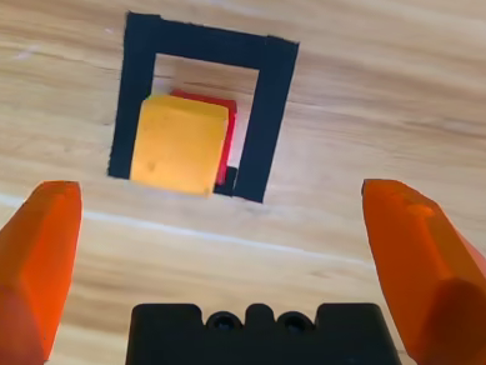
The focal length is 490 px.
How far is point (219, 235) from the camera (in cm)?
32.6
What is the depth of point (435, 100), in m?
0.29
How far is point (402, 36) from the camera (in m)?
0.28
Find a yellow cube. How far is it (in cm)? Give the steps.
Pixel: (180, 131)
Opposite edges: (169, 189), (187, 99)
Apparent span = sqrt((187 - 169)^2 + (189 - 99)^2) = 92 px
Real span: about 4.5 cm
Distance from the camera = focal length * real span / apparent span = 490 * 4.5 / 92 = 24.0 cm
